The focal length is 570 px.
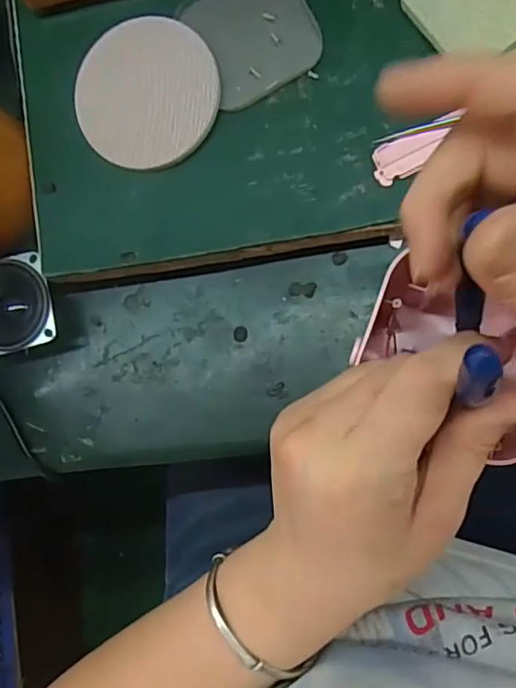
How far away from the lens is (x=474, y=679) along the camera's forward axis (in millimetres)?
233

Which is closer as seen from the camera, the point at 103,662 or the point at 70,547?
the point at 103,662

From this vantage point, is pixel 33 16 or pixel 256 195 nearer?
pixel 256 195

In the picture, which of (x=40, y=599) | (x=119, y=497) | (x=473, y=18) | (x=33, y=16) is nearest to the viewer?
(x=473, y=18)

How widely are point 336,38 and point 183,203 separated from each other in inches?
4.55

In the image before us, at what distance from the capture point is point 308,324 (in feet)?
1.04

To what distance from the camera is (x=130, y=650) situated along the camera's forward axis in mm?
290

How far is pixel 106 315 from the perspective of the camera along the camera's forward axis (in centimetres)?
34.2

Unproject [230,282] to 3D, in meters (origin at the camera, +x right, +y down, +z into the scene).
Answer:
(-0.016, -0.035, 0.331)

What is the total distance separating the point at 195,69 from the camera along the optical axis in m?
0.31

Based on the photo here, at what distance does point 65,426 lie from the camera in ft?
1.11

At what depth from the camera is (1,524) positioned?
2.912 feet

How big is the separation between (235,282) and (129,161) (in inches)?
3.34

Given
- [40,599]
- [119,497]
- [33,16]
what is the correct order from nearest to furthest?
[33,16], [40,599], [119,497]

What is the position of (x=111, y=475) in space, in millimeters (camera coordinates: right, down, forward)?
(-268, 242, 1038)

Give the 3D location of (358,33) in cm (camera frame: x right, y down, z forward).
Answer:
(5.2, -15.9, 30.4)

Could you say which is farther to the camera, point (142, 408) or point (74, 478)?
point (74, 478)

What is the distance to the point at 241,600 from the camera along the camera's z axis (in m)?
0.25

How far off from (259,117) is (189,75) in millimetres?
42

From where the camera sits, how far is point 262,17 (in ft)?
1.02

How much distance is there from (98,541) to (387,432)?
0.95m

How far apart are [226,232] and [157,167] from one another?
53 millimetres

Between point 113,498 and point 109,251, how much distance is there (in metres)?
0.82
